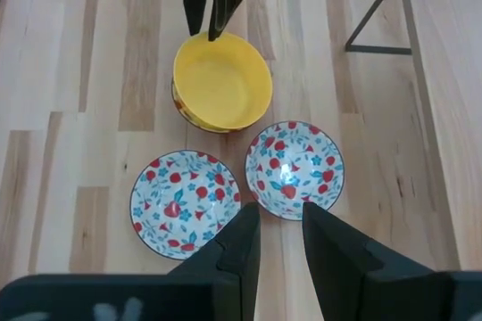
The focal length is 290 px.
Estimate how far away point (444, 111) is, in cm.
27.9
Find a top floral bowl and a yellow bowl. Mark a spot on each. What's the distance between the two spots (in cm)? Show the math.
Top floral bowl: at (293, 161), depth ≈ 39.1 cm
Yellow bowl: at (221, 74), depth ≈ 37.0 cm
Offset in the image plane ≈ 14.6 cm
Depth offset = 39.1 - 37.0 = 2.1 cm
Total distance = √(offset in the image plane² + depth offset²) = √(14.6² + 2.1²) = 14.8 cm
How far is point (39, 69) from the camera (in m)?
0.388
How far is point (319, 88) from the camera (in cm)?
43.6
